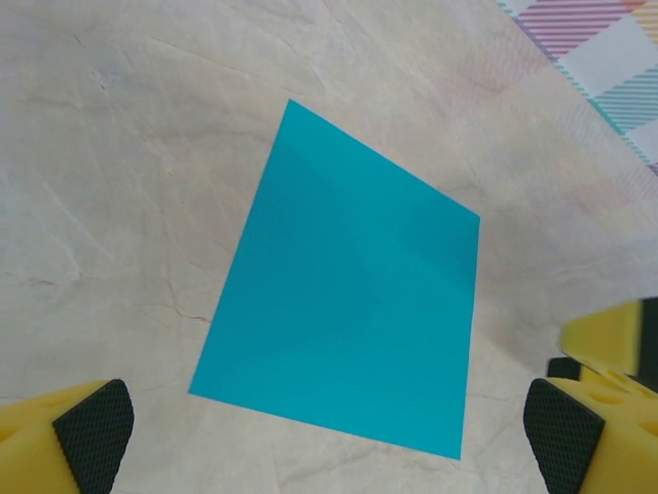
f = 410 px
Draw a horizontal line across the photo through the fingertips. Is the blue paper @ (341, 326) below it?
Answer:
Nope.
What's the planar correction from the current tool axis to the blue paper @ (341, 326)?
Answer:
Right by 11 millimetres / down by 84 millimetres.
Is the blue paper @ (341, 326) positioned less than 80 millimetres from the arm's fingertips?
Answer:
Nope.
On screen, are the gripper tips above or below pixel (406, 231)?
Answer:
Below.
